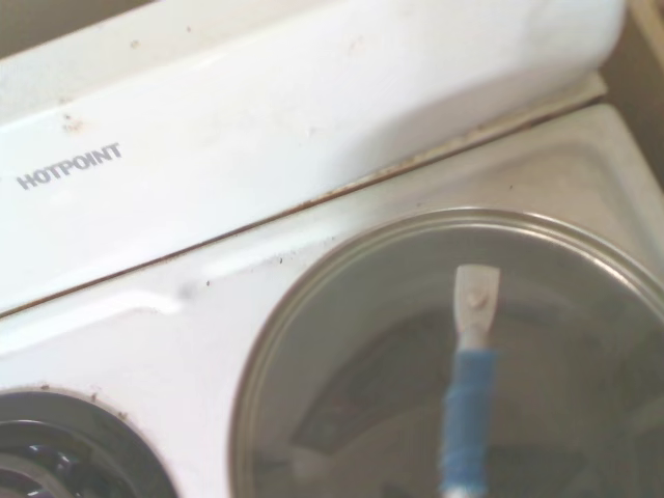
Find the raised back panel and give the pixel. -> <260, 156>
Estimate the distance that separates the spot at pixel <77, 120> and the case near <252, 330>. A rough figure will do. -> I can't tell, because I don't see any case.
Find the depth of the spot at pixel <99, 474>. A rough figure will do. -> 32 cm.
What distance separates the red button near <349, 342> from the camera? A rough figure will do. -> This image doesn't seem to have a red button in it.
